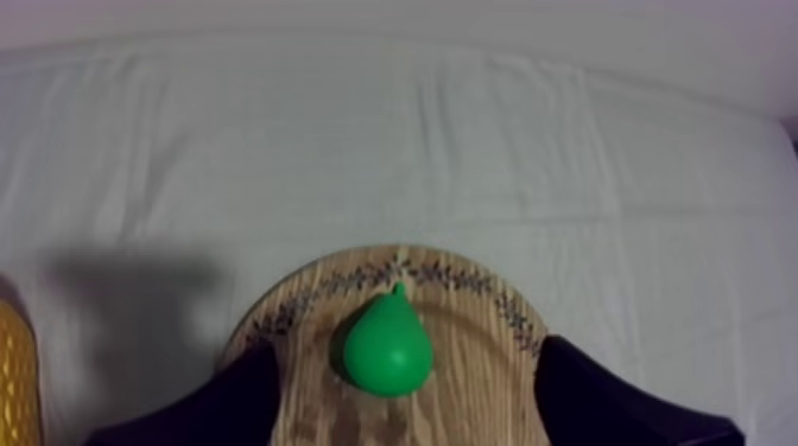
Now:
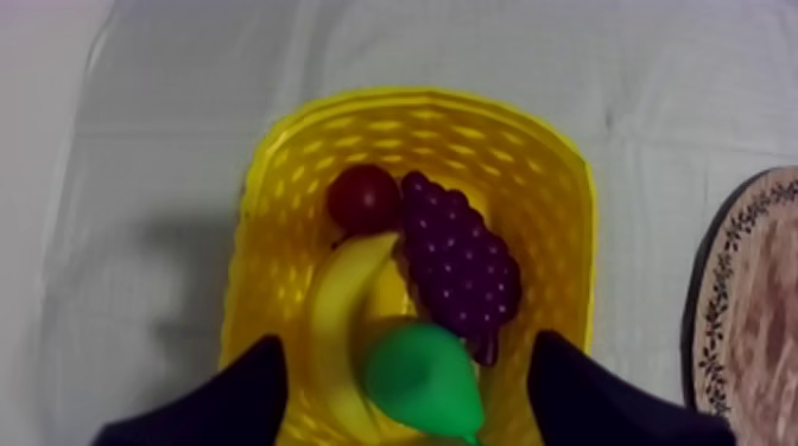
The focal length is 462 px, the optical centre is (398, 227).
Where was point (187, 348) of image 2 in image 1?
out of view
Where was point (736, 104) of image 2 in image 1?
[289, 188]
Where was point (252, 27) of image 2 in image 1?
out of view
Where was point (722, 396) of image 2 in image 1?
out of view
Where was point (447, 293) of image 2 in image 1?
out of view
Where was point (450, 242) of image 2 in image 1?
out of view
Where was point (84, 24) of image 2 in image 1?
out of view
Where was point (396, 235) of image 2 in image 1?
out of view
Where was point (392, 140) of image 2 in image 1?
out of view
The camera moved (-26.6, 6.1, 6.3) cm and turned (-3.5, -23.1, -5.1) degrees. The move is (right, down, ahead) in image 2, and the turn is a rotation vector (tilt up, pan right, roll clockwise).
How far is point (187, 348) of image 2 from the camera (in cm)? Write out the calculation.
In image 1: out of view, so can't triangulate
Estimated depth ≈ 33.7 cm
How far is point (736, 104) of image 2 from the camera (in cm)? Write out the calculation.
In image 1: (289, 188)
Lens distortion: too large to triangulate
Estimated depth ≈ 35.8 cm
